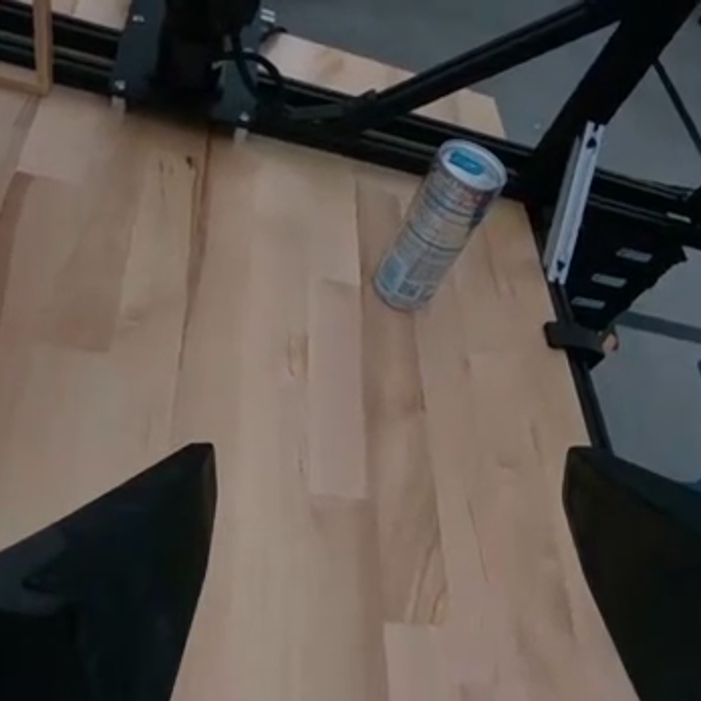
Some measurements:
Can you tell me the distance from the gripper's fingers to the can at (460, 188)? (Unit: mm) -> 375mm
